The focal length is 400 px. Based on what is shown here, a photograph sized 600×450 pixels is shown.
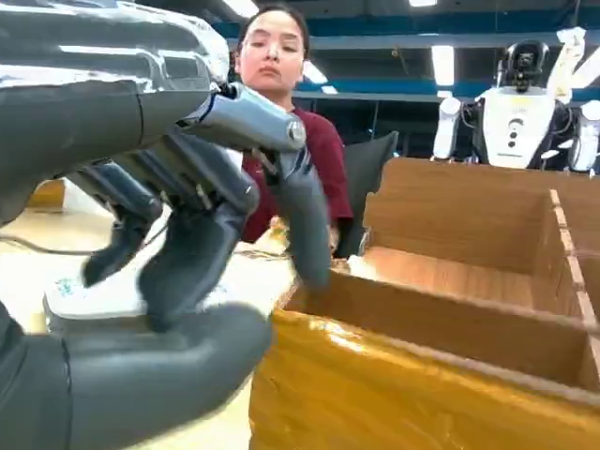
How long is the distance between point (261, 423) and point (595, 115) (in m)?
2.062

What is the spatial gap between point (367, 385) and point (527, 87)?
81.46 inches

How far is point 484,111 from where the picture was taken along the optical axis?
186.5 cm

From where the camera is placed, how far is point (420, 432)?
0.400 feet

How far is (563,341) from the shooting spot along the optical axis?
13.6 cm

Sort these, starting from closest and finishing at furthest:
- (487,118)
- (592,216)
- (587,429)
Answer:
1. (587,429)
2. (592,216)
3. (487,118)

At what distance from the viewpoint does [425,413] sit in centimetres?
12.1

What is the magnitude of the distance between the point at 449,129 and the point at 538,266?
1882 mm

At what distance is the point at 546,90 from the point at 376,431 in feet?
6.733

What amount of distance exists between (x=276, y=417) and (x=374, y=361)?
4.5 centimetres

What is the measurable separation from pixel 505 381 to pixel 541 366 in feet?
0.113

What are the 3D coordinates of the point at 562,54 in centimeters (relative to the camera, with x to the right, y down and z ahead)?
(110.4, -72.1, 177.4)

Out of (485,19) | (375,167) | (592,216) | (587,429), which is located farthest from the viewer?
(485,19)

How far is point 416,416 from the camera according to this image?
12.2 cm

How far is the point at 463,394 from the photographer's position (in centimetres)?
11.7

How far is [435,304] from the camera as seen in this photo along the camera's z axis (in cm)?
14.9

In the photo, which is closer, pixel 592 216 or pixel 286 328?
pixel 286 328

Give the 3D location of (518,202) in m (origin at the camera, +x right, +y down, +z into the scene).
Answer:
(0.128, -0.013, 0.244)

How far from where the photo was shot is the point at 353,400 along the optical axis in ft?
0.425

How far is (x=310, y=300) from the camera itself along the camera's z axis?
0.542ft

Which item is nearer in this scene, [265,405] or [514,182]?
[265,405]

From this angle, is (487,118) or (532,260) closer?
(532,260)

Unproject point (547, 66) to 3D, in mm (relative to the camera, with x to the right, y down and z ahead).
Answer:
(1103, -711, 1868)
